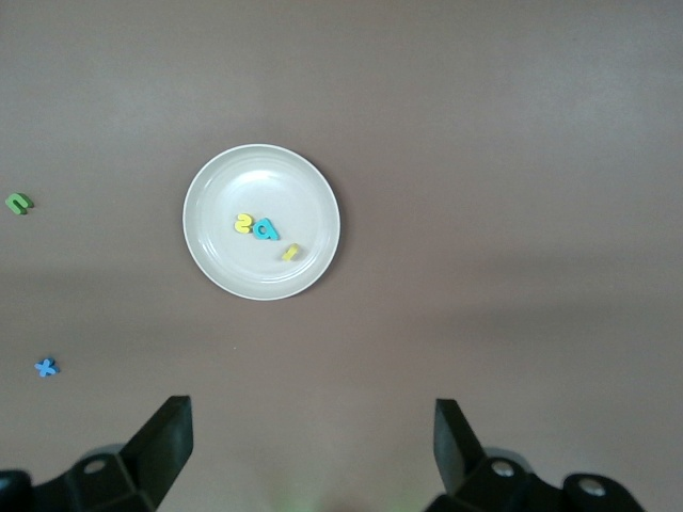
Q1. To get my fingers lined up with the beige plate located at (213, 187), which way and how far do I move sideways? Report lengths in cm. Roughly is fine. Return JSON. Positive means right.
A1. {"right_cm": -15}

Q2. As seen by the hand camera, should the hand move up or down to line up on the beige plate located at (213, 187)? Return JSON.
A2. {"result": "up"}

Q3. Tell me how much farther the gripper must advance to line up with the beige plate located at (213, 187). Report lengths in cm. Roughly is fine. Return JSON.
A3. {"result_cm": 38}

